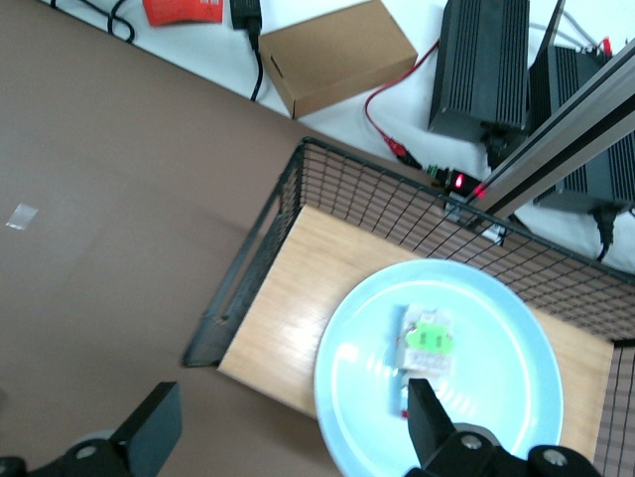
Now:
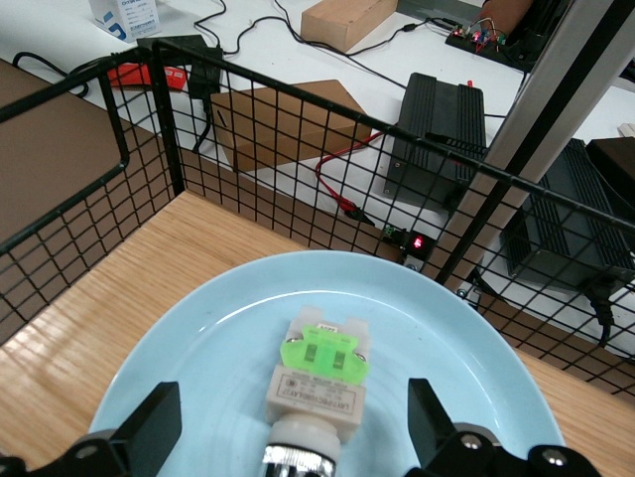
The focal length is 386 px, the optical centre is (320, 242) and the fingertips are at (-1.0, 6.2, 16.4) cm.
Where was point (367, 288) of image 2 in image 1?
[443, 277]
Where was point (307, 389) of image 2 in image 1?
[424, 360]
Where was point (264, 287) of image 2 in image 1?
[379, 284]
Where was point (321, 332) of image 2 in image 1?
[427, 324]
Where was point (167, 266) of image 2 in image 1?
[311, 272]
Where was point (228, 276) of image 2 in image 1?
[361, 285]
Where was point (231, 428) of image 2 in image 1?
[381, 371]
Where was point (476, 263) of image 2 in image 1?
[512, 214]
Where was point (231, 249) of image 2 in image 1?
[349, 253]
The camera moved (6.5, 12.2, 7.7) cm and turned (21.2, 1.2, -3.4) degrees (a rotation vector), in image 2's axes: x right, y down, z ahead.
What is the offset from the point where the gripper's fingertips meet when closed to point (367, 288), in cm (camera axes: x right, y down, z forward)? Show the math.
Match in image 1: (443, 277)
Lens distortion: small
With the camera's turn undone = (443, 277) rotated by (-21.2, -1.2, 3.4) degrees = (441, 441)
Parallax in y = 441 - 288 = 153 px
Pixels from centre = 441 - 242 = 199 px
Depth = (focal length * move down - pixels from centre * move ahead) / parallax = (386 * 12.2 - 199 * 7.7) / 153 = (4709.2 - 1532.3) / 153 = 3176.9 / 153 = 20.8 cm
Right of the camera = (x - centre x) * depth / focal length = (367 - 320) * 20.8 / 386 = 2.5 cm
Down from the camera = (y - centre y) * depth / focal length = (288 - 242) * 20.8 / 386 = 2.5 cm
From the fingertips = (right, down, depth) - fingertips = (2.5, 2.5, 20.8) - (-1.0, 6.2, 16.4) = (3.5, -3.7, 4.4) cm
Would the fingertips close on that exact spot? no
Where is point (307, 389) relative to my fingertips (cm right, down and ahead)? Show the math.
Match in image 1: (424, 360)
Lens distortion: small
With the camera's turn undone = (424, 360) rotated by (-21.2, -1.2, 3.4) degrees = (424, 552)
Parallax in y = 552 - 389 = 163 px
Pixels from centre = 552 - 242 = 310 px
Depth = (focal length * move down - pixels from centre * move ahead) / parallax = (386 * 12.2 - 310 * 7.7) / 163 = (4709.2 - 2387) / 163 = 2322.2 / 163 = 14.2 cm
Right of the camera = (x - centre x) * depth / focal length = (307 - 320) * 14.2 / 386 = -0.5 cm
Down from the camera = (y - centre y) * depth / focal length = (389 - 242) * 14.2 / 386 = 5.4 cm
From the fingertips = (right, down, depth) - fingertips = (-0.5, 5.4, 14.2) - (-1.0, 6.2, 16.4) = (0.5, -0.8, -2.2) cm
Would the fingertips close on that exact spot? yes
